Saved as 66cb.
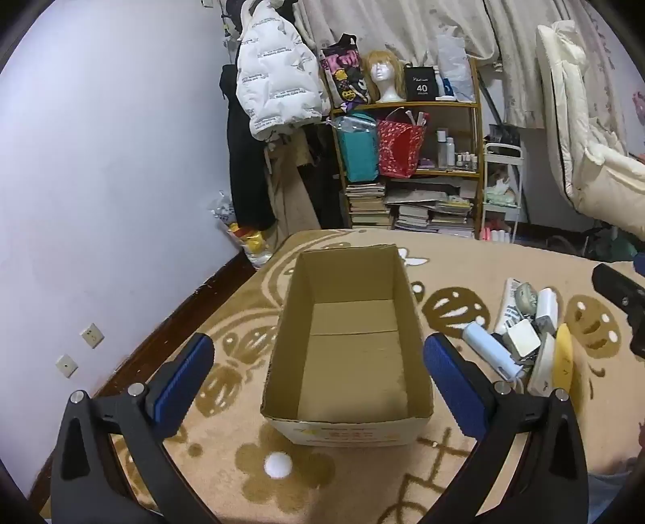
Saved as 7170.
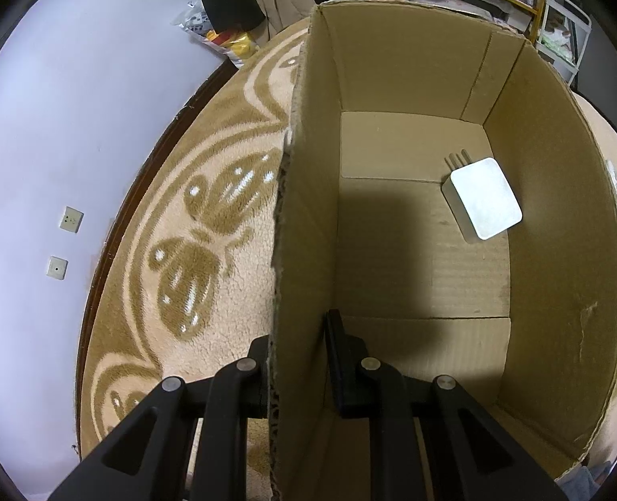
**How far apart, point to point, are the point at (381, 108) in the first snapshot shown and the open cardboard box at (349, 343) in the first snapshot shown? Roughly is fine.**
106 cm

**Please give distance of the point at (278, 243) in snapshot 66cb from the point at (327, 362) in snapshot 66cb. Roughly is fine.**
106 cm

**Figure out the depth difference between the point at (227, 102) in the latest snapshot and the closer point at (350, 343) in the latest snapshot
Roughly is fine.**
18 cm

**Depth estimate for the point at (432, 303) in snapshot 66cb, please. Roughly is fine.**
39 cm

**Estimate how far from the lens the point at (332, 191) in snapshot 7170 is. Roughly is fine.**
15 cm

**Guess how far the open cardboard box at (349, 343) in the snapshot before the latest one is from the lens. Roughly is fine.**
36 cm

